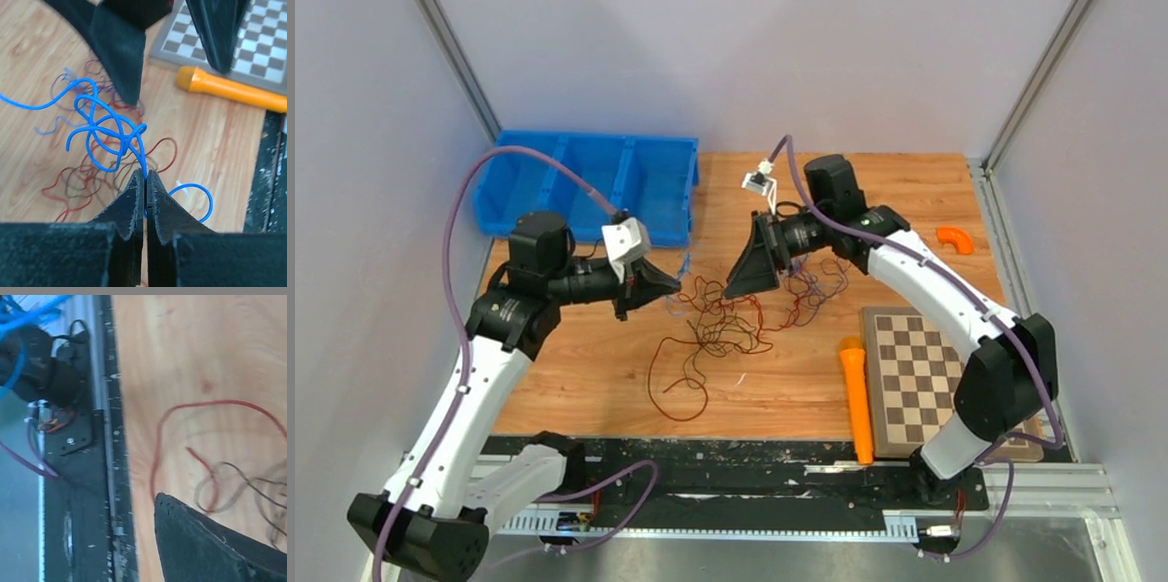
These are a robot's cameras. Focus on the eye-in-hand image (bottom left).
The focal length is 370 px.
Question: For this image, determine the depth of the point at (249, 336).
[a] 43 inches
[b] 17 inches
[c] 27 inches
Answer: b

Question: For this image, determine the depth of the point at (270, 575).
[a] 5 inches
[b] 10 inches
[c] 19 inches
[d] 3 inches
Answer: d

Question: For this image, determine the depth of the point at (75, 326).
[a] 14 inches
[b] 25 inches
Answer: b

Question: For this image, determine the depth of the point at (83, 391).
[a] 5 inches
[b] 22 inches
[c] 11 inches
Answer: b

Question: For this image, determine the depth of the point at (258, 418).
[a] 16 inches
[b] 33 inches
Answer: a

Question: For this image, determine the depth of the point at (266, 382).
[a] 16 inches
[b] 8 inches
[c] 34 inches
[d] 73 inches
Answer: a

